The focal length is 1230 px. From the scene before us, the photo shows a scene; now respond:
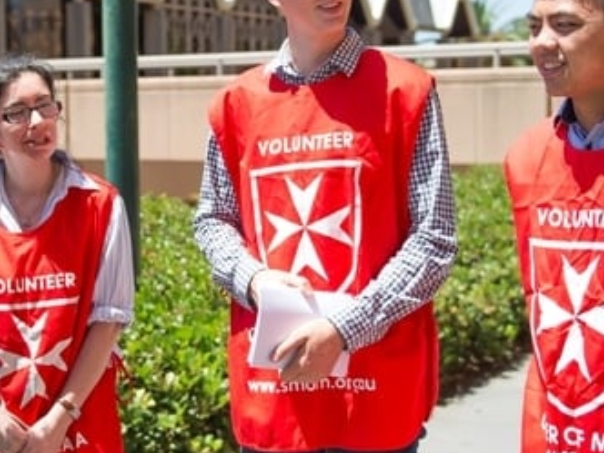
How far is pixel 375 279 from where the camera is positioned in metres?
3.31

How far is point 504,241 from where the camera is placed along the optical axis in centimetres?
1105

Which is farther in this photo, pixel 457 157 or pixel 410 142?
pixel 457 157

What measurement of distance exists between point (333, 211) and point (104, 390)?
0.93 m

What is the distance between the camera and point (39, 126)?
141 inches

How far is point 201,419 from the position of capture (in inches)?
235

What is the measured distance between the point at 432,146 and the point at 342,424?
0.79 metres

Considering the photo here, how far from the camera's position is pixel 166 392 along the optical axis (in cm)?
587

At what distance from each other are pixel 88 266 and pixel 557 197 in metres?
1.39

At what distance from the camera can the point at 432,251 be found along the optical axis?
3.31 meters

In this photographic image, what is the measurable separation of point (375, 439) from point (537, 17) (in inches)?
45.9

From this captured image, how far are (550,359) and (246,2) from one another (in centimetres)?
3123

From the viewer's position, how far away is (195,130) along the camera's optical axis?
69.6 ft

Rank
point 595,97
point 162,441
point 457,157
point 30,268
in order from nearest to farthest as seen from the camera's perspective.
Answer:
point 595,97 < point 30,268 < point 162,441 < point 457,157

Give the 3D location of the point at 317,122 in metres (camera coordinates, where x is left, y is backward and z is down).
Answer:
(-0.04, -3.36, -0.28)

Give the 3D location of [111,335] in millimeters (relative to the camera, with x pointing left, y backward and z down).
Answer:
(558, -3620, 321)

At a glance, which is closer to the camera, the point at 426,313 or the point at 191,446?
the point at 426,313

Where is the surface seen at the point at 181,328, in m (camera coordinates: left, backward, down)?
(0.63, -6.47, 0.53)

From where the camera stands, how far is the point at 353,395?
10.9 ft

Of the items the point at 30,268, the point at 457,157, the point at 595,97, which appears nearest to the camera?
the point at 595,97

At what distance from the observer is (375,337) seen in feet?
10.6

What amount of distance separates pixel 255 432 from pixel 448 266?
0.69 meters

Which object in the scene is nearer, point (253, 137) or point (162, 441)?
point (253, 137)
